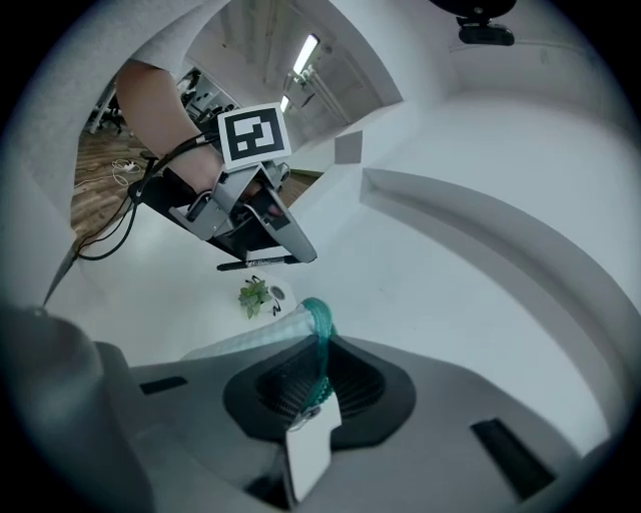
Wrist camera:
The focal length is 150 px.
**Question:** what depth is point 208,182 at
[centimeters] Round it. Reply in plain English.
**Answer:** Relative to the camera, point 208,182 sits at a depth of 14 cm.

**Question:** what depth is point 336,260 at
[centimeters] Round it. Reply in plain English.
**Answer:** Relative to the camera, point 336,260 sits at a depth of 79 cm.

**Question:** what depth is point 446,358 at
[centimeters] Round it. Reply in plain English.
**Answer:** Relative to the camera, point 446,358 sits at a depth of 30 cm.

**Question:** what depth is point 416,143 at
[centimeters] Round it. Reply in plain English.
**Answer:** Relative to the camera, point 416,143 sits at a depth of 63 cm.

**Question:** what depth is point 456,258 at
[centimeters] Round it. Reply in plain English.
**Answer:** Relative to the camera, point 456,258 sits at a depth of 41 cm.

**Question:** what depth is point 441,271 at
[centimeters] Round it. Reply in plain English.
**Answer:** Relative to the camera, point 441,271 sits at a depth of 43 cm.

